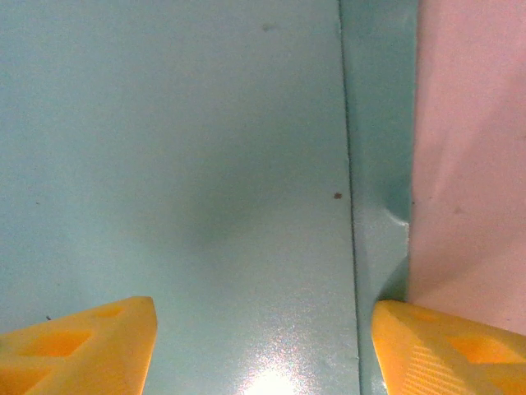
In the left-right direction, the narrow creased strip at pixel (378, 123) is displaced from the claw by 2 centimetres to the right.
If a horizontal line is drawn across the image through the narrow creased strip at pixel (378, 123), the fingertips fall below it.
